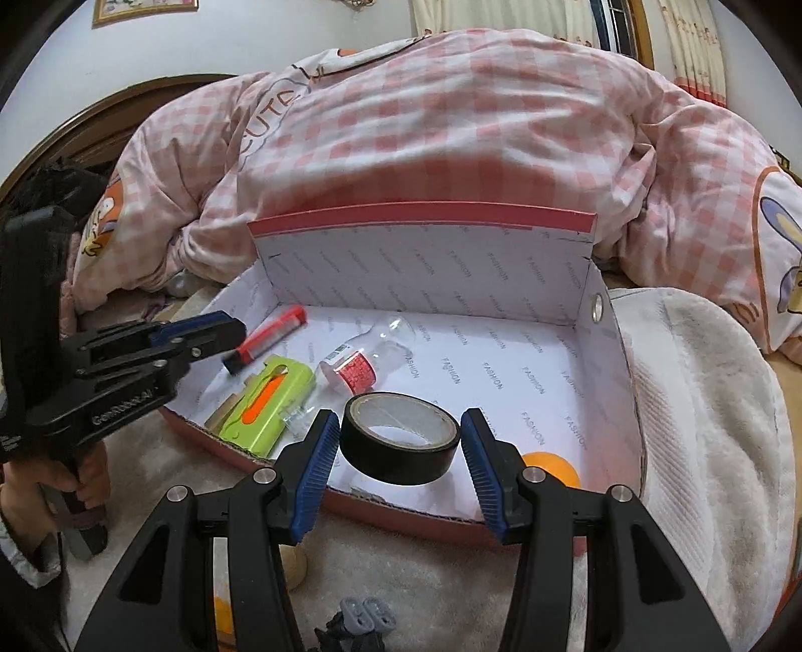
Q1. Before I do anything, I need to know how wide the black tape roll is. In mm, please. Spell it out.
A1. forty-three millimetres

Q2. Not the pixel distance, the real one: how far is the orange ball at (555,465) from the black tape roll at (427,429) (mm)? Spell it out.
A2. fifty-five millimetres

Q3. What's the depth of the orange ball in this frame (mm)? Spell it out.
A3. one hundred four millimetres

